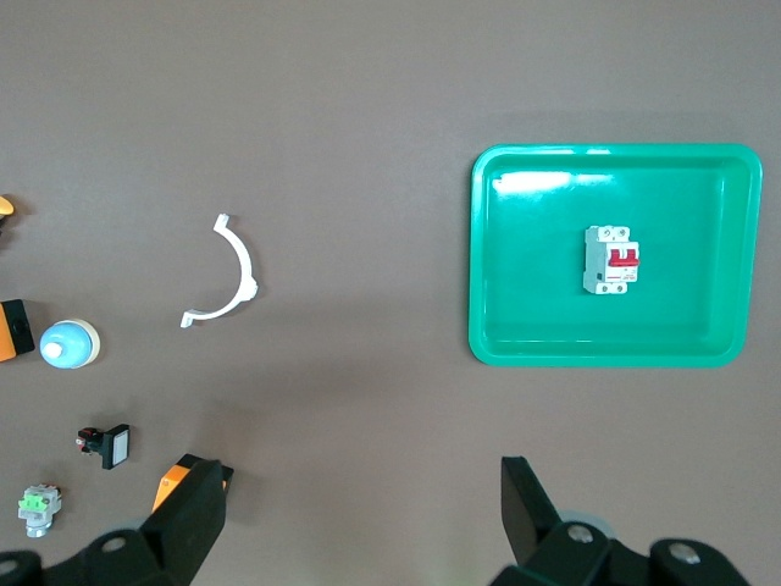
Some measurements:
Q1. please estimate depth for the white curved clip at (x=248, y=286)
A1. 58.7 centimeters or so.

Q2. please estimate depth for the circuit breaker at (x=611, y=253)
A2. 52.1 centimeters or so.

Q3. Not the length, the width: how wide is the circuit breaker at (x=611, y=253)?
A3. Probably around 6.1 centimeters.

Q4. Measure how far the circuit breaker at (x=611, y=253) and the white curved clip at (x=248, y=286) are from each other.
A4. About 42.9 centimeters.

